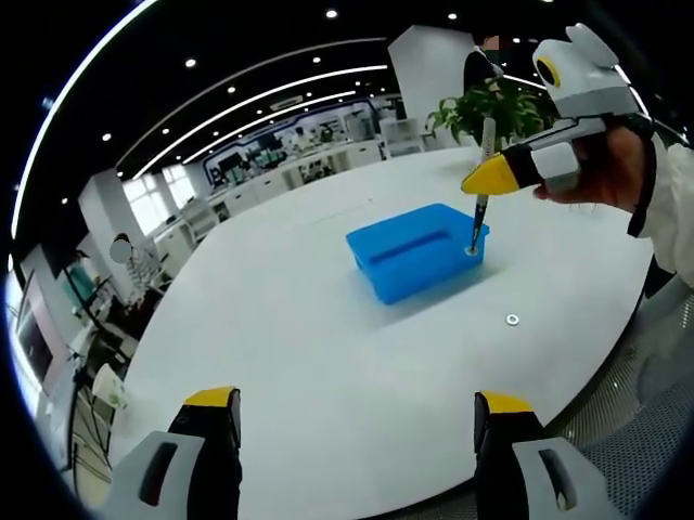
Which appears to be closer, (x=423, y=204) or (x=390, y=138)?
(x=423, y=204)

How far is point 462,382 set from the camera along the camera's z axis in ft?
0.562

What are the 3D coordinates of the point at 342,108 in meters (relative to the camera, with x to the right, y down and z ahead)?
(-0.437, -4.208, 4.386)

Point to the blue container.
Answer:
(418, 250)

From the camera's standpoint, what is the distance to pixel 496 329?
0.658 ft

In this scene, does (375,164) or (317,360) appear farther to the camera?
(375,164)

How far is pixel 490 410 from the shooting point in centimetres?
7.7

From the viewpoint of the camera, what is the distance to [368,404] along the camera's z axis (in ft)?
0.591

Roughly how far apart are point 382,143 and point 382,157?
7.24 inches

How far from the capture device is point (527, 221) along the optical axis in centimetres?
33.3

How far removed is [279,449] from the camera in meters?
0.158

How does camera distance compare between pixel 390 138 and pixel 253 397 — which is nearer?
pixel 253 397

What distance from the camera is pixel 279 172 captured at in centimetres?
229.0

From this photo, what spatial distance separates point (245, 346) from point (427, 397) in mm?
234

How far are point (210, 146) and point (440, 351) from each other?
21.415 ft

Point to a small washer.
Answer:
[473,250]

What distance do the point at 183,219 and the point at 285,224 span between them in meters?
2.654

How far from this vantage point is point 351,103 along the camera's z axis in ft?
14.249

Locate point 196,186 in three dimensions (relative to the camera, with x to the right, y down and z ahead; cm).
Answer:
(-425.1, -248.4, 447.1)
